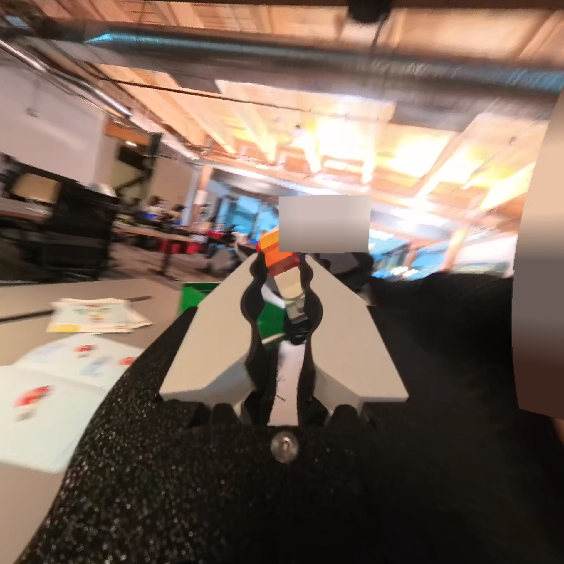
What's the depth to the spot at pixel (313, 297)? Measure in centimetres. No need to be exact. 10 centimetres
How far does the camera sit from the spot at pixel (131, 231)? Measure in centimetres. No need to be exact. 261 centimetres
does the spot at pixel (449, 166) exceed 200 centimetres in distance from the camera Yes
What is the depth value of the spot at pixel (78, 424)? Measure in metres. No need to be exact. 0.29 metres
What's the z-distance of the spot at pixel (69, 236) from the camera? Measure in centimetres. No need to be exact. 183 centimetres
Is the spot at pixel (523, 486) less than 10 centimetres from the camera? No
